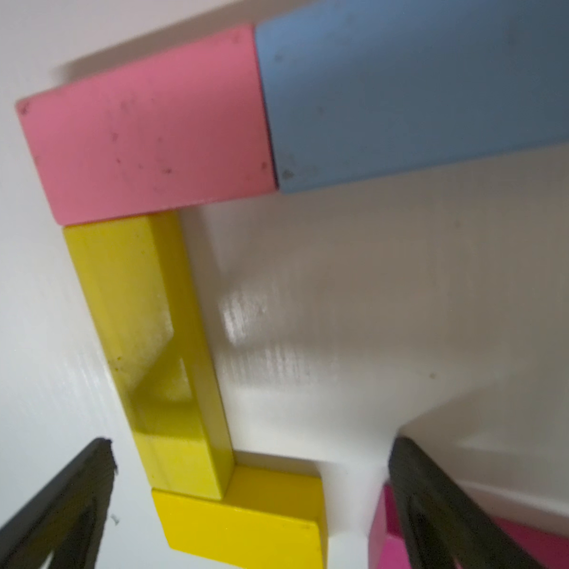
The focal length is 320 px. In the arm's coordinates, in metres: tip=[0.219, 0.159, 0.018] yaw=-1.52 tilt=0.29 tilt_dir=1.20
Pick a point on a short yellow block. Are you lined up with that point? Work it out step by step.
Short yellow block: at (241, 523)
Going straight down, the gripper lands at: (258, 429)
Gap right in the image ≈ -0.002 m
Gap up in the image ≈ -0.026 m
Image right, in the arm's axes = (cos(yaw), sin(yaw)) = (cos(-1.52), sin(-1.52)) = (0.051, -0.999)
Image up, in the arm's axes = (-sin(yaw), cos(yaw)) = (0.999, 0.051)
Move = gap right · image right + gap up · image up = -0.002 · (0.051, -0.999) + (-0.026) · (0.999, 0.051) = (-0.026, 0.001) m
Goal = tip + move = (0.219, 0.159) + (-0.026, 0.001) = (0.193, 0.160) m
Distance to move = √((-0.026)² + 0.001²) = 0.026 m
Lined up (within 0.02 m)? 0.026 ≥ 0.02, so no
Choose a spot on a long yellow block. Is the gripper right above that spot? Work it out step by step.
Long yellow block: at (148, 345)
Going straight down, the gripper lands at: (258, 429)
Gap right in the image ≈ -0.030 m
Gap up in the image ≈ 0.033 m
Image right, in the arm's axes = (cos(yaw), sin(yaw)) = (cos(-1.52), sin(-1.52)) = (0.051, -0.999)
Image up, in the arm's axes = (-sin(yaw), cos(yaw)) = (0.999, 0.051)
Move = gap right · image right + gap up · image up = -0.030 · (0.051, -0.999) + 0.033 · (0.999, 0.051) = (0.031, 0.032) m
Goal = tip + move = (0.219, 0.159) + (0.031, 0.032) = (0.250, 0.191) m
Distance to move = √(0.031² + 0.032²) = 0.045 m
Lined up (within 0.02 m)? 0.045 ≥ 0.02, so no
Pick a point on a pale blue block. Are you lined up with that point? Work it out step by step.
Pale blue block: at (467, 84)
Going straight down, the gripper lands at: (258, 429)
Gap right in the image ≈ 0.038 m
Gap up in the image ≈ 0.090 m
Image right, in the arm's axes = (cos(yaw), sin(yaw)) = (cos(-1.52), sin(-1.52)) = (0.051, -0.999)
Image up, in the arm's axes = (-sin(yaw), cos(yaw)) = (0.999, 0.051)
Move = gap right · image right + gap up · image up = 0.038 · (0.051, -0.999) + 0.090 · (0.999, 0.051) = (0.092, -0.033) m
Goal = tip + move = (0.219, 0.159) + (0.092, -0.033) = (0.311, 0.126) m
Distance to move = √(0.092² + (-0.033)²) = 0.098 m
Lined up (within 0.02 m)? 0.098 ≥ 0.02, so no
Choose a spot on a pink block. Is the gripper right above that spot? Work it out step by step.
Pink block: at (148, 147)
Going straight down, the gripper lands at: (258, 429)
Gap right in the image ≈ -0.022 m
Gap up in the image ≈ 0.082 m
Image right, in the arm's axes = (cos(yaw), sin(yaw)) = (cos(-1.52), sin(-1.52)) = (0.051, -0.999)
Image up, in the arm's axes = (-sin(yaw), cos(yaw)) = (0.999, 0.051)
Move = gap right · image right + gap up · image up = -0.022 · (0.051, -0.999) + 0.082 · (0.999, 0.051) = (0.081, 0.026) m
Goal = tip + move = (0.219, 0.159) + (0.081, 0.026) = (0.300, 0.185) m
Distance to move = √(0.081² + 0.026²) = 0.085 m
Lined up (within 0.02 m)? 0.085 ≥ 0.02, so no
